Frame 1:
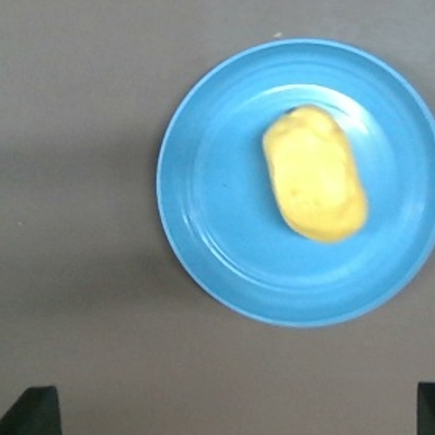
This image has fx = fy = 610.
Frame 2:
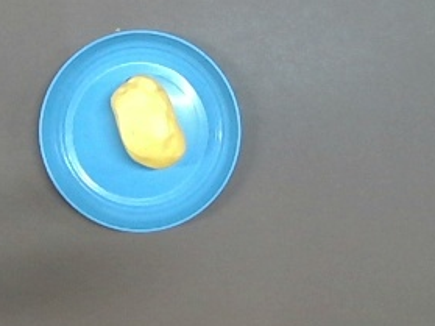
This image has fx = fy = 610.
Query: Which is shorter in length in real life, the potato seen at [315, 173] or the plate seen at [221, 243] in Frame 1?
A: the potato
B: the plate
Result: A: the potato
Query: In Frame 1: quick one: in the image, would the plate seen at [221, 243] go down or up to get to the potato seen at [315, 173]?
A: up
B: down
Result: A: up
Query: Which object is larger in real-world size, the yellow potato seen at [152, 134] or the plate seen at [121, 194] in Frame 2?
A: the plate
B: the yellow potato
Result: A: the plate
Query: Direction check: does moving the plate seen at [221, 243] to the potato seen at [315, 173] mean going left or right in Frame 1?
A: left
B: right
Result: B: right
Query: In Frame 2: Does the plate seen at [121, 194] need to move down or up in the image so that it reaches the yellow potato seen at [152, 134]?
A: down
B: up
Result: B: up
